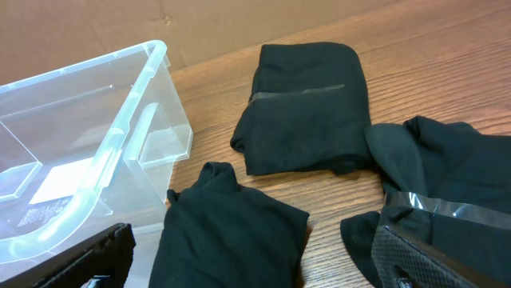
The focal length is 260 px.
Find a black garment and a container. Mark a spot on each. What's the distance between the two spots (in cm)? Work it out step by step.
Black garment: pixel (233, 240), depth ≈ 20.5 cm
Container: pixel (97, 134), depth ≈ 41.0 cm
Difference across the image ≈ 25.0 cm
Depth difference = 41.0 - 20.5 = 20.5 cm
Straight-line distance = sqrt(difference across the image^2 + depth difference^2) = sqrt(25.0^2 + 20.5^2) = 32.3 cm
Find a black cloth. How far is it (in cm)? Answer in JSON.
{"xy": [304, 120], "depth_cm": 29.6}
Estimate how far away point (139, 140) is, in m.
0.24
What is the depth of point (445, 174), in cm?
20.9
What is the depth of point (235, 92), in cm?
45.4
